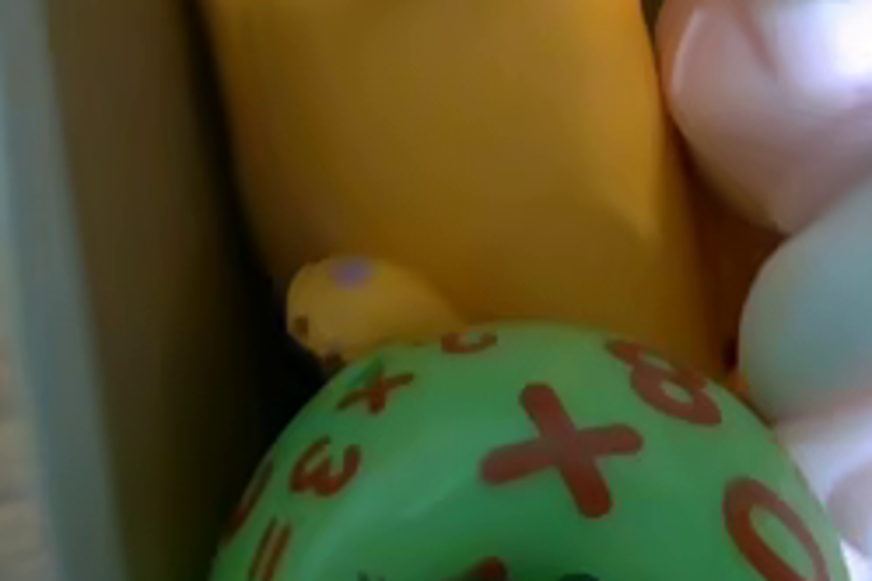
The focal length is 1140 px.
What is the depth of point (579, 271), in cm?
13.7
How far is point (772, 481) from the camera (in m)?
0.100
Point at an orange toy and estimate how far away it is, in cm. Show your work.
Position in the image: (453, 148)
Edges: (221, 70), (651, 60)
Size in the image = √((651 − 221)² + (70 − 60)²) = 430 px
Actual size ≈ 5.4 cm
Distance = focal length × actual size ÷ size in the image = 1140 × 5.4 ÷ 430 = 14.3 cm
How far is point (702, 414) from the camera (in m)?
0.102
